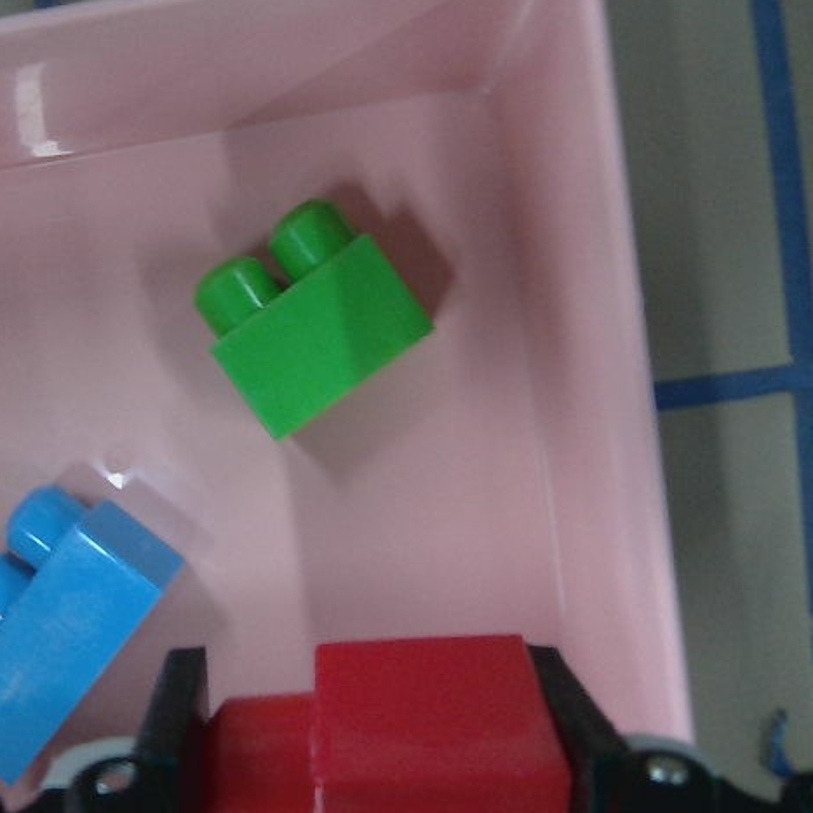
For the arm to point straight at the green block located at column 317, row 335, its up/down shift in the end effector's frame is 7cm up.
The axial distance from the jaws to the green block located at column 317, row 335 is 10cm.
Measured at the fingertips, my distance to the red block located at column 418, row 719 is 3cm.
